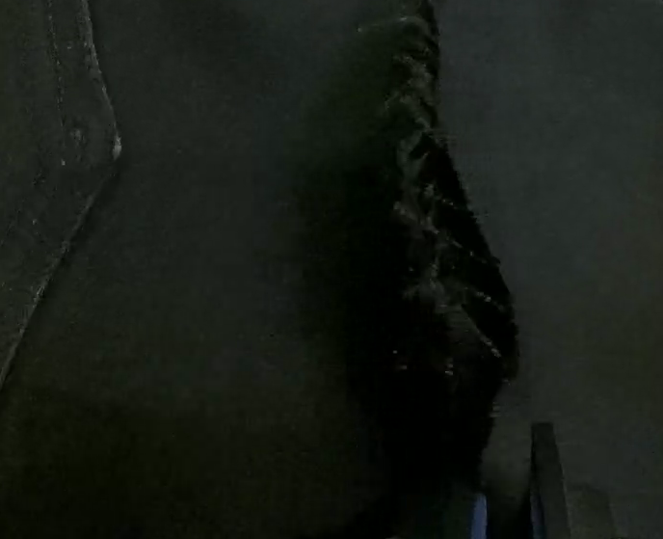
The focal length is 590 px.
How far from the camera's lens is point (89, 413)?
9.4 cm

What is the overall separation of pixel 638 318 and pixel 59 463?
0.471 ft

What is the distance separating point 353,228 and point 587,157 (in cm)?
7.8

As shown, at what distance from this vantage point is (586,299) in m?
0.140

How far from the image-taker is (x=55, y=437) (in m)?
0.091

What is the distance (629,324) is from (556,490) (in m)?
0.071

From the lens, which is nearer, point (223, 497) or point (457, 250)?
point (223, 497)

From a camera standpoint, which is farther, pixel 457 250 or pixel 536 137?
pixel 536 137

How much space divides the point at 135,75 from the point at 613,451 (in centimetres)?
13.8

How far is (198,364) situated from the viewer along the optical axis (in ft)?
0.336

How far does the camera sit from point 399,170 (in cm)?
12.3

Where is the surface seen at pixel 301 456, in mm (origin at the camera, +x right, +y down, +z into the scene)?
(-7, 33, 104)

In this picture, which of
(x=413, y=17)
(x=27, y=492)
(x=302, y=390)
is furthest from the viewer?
(x=413, y=17)

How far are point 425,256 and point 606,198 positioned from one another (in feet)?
0.225

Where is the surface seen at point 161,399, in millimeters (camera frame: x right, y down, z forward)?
(-30, 22, 99)

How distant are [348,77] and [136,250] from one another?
5.7 centimetres

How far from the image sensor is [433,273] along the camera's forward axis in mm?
118

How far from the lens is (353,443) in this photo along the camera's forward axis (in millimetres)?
107

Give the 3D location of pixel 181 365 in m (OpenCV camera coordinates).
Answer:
(-0.027, 0.016, 0.101)

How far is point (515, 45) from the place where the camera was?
0.148m

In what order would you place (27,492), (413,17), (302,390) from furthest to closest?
(413,17)
(302,390)
(27,492)

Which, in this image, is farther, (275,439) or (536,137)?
(536,137)

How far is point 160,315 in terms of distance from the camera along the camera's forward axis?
0.102 meters
